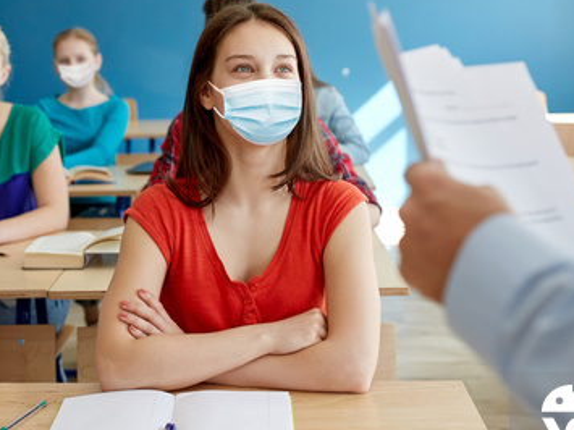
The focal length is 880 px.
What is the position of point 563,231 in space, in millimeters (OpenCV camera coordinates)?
(215, 13, 692)

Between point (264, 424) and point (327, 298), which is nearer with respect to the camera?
point (264, 424)

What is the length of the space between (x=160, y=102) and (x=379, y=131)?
5.61ft

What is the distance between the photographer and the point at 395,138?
678cm

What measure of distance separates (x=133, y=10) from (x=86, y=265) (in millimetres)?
4513

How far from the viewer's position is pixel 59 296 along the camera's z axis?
7.57 feet

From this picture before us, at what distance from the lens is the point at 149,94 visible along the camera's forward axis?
22.3ft

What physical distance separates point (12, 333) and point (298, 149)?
1.01 metres

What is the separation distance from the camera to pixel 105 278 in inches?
96.2

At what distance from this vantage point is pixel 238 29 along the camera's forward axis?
1.94 m

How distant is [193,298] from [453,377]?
2.18 metres

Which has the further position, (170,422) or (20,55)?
(20,55)

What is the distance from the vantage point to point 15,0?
6708mm

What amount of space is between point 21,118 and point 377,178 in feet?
13.6

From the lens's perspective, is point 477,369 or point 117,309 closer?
point 117,309

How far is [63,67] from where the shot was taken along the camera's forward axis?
4.69m

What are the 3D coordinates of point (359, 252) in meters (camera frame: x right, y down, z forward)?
(0.14, 0.07, 1.74)

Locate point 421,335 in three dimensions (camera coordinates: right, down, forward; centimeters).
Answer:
(66, 59, 435)

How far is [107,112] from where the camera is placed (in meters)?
4.66

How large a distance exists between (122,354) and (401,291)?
0.94 m

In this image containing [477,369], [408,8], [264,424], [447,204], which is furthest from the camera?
[408,8]

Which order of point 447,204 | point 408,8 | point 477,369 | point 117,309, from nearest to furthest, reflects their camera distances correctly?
point 447,204 → point 117,309 → point 477,369 → point 408,8

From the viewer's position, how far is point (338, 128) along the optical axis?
158 inches
